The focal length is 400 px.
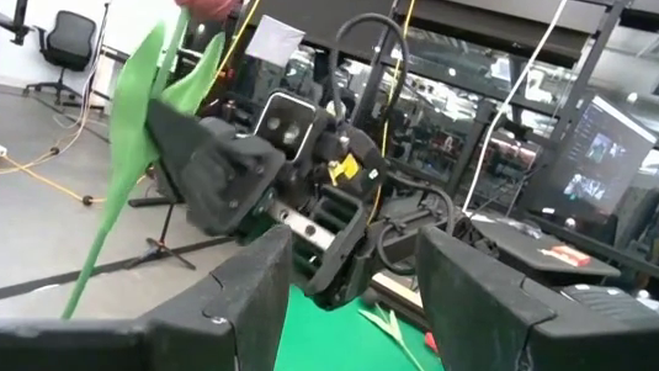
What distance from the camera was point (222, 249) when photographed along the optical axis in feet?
9.165

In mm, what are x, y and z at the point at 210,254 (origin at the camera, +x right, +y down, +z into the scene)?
(-805, 464, 2669)

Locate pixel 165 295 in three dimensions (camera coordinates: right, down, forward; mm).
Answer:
(-858, 574, 2068)

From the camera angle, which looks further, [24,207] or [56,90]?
[56,90]

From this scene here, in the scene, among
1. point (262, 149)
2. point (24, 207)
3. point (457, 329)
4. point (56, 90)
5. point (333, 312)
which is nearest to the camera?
point (457, 329)

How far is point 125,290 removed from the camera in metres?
1.987

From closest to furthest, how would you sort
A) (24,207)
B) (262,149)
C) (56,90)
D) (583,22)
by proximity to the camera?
(262,149) → (24,207) → (583,22) → (56,90)

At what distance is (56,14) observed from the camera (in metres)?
4.295

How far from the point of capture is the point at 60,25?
14.314ft

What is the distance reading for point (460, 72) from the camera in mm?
3453

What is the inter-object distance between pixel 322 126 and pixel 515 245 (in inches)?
43.02

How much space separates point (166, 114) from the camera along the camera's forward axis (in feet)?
0.605

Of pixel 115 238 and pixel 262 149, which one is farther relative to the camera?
pixel 115 238

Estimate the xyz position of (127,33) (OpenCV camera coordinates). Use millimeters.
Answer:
(-2347, -1760, 4497)

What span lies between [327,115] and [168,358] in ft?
0.791

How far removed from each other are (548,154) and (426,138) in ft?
8.078

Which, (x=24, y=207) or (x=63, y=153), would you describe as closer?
(x=24, y=207)

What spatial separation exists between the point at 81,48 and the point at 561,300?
560.1cm

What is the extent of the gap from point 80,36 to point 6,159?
7.793ft

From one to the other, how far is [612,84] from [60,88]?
5.657 m

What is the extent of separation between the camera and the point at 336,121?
28.0cm

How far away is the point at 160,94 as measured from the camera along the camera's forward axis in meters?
0.182

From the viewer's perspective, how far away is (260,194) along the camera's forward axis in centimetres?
22.4
